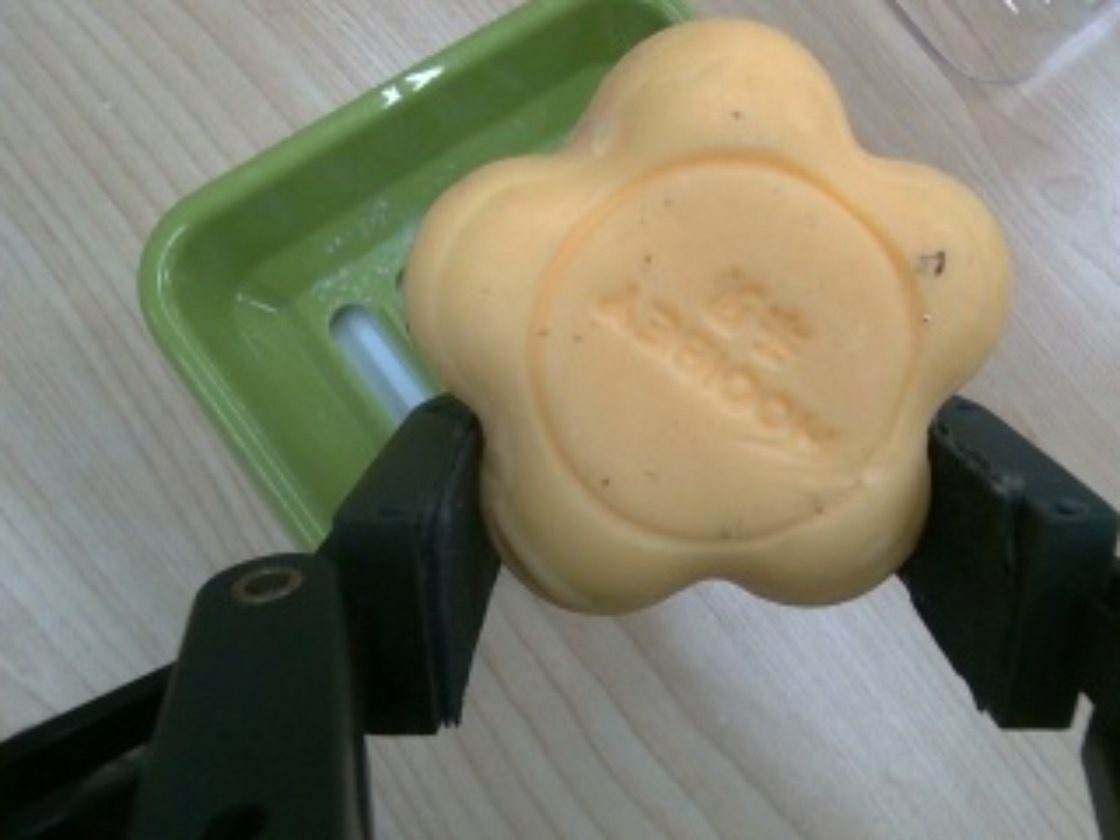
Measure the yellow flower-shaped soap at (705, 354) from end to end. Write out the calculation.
Real span ≈ 5.5 cm
Endpoints: (488, 521), (939, 177)
Span in the image = √((939 − 488)² + (521 − 177)²) = 567 px
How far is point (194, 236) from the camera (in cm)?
14.2
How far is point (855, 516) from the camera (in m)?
0.067
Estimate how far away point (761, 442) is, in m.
0.066
